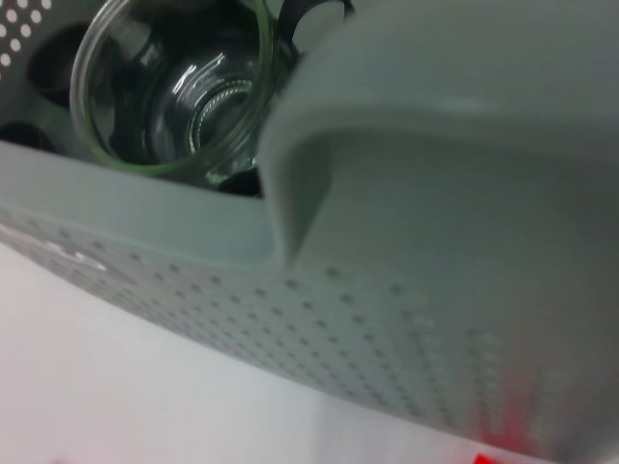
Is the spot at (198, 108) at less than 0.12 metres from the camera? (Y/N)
N
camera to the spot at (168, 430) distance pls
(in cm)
22.9 centimetres
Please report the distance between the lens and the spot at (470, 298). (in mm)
78 millimetres
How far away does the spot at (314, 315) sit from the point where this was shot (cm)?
11.4 centimetres
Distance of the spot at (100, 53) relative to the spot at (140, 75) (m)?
0.019 metres
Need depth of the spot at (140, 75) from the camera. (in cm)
22.2 centimetres
